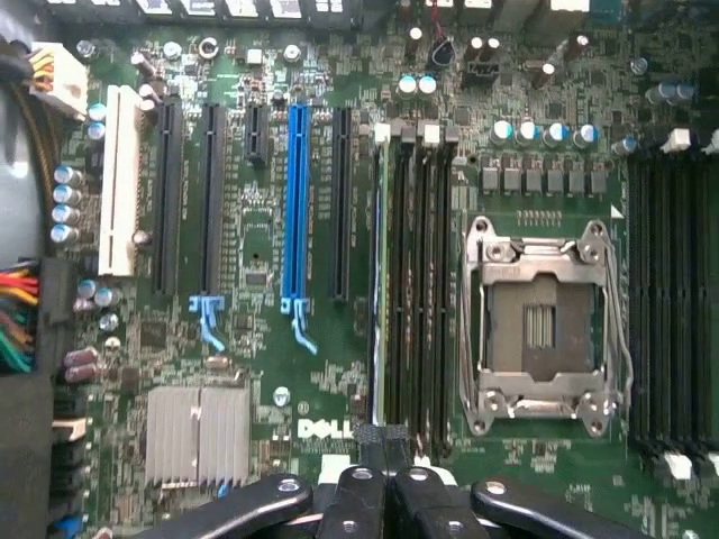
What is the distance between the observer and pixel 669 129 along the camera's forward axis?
0.701 ft

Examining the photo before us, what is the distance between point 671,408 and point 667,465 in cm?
2.9

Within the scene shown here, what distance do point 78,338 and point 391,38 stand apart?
0.207 metres

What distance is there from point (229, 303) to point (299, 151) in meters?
0.078

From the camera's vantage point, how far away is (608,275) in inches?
8.18

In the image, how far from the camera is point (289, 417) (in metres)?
0.206

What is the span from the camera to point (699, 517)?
20.7cm

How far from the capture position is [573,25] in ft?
0.648

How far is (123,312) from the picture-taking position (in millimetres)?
207

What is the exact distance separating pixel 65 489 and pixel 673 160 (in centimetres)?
31.7

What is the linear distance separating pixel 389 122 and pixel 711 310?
17.9 centimetres

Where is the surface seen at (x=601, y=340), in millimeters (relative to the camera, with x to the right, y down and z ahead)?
(115, 31, 207)

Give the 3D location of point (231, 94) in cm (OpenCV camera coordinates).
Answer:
(-6.1, -8.7, 21.2)

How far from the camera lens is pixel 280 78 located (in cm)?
21.3

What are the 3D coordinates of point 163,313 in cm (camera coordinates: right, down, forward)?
(-9.2, 1.8, 20.7)

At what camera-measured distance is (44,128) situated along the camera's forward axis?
201 mm

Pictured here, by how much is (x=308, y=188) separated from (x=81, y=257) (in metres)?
0.110

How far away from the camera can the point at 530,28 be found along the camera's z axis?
0.206 m
